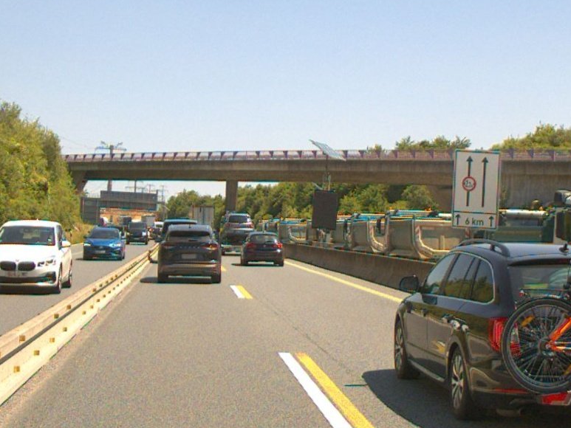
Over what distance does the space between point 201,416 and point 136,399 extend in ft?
3.73

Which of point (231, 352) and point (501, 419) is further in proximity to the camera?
point (231, 352)

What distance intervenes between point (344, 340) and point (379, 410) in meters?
6.56

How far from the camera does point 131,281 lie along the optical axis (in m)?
32.5

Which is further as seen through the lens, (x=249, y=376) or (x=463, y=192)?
(x=463, y=192)

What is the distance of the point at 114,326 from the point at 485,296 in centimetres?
1049

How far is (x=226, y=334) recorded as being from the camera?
56.1 feet

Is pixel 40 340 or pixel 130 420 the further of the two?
pixel 40 340

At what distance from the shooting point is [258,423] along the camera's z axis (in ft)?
30.9

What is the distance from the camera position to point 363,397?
11.0m

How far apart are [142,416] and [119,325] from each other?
9088mm

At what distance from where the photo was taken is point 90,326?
18176 millimetres

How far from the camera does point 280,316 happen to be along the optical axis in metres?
20.8

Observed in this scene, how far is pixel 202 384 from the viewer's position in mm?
11723

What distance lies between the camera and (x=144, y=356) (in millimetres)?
14092

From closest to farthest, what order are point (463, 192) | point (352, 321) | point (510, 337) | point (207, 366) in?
1. point (510, 337)
2. point (207, 366)
3. point (352, 321)
4. point (463, 192)

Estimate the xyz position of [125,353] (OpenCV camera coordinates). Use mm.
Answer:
(-1973, 1649, 14639)

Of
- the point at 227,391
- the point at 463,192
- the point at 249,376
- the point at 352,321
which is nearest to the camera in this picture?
the point at 227,391

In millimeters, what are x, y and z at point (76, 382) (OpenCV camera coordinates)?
(-2067, 1592, 11705)

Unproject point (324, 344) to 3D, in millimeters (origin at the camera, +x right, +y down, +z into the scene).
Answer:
(518, 1675, 16033)

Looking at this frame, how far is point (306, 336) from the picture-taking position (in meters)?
17.3

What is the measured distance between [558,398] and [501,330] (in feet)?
1.89

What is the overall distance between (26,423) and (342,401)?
2.90 m
